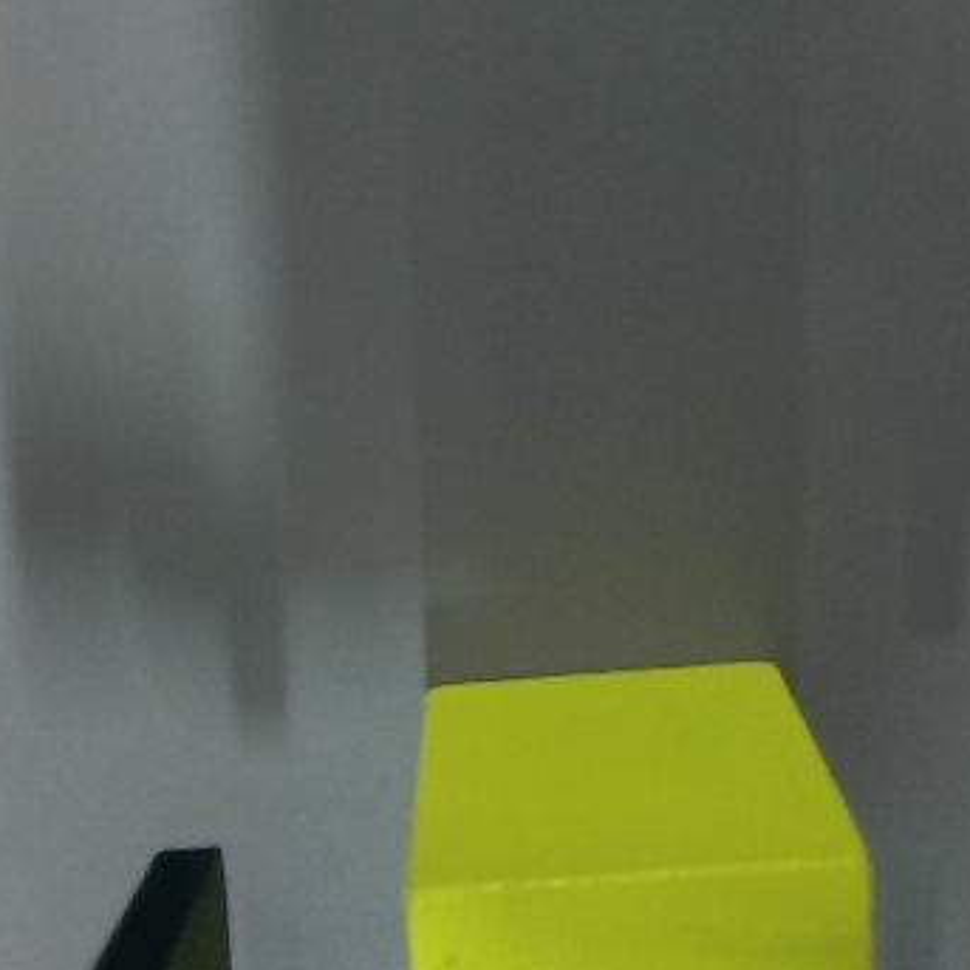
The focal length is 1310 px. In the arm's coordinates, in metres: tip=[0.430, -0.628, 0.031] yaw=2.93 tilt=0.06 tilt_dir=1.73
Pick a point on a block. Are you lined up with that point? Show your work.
Block: pixel (637, 861)
Going straight down, the gripper lands at: (618, 871)
Offset right in the image ~ 0.001 m
Offset up in the image ~ 0.009 m
Image right, in the arm's axes = (cos(yaw), sin(yaw)) = (cos(2.93), sin(2.93)) = (-0.978, 0.210)
Image up, in the arm's axes = (-sin(yaw), cos(yaw)) = (-0.210, -0.978)
Move = offset right * image right + offset up * image up = 0.001 * (-0.978, 0.210) + 0.009 * (-0.210, -0.978) = (-0.003, -0.009) m
Goal = tip + move = (0.430, -0.628) + (-0.003, -0.009) = (0.427, -0.637) m
Length of the move = sqrt((-0.003)**2 + (-0.009)**2) = 0.009 m
Lined up (within 0.02 m)? 0.009 < 0.02, so yes
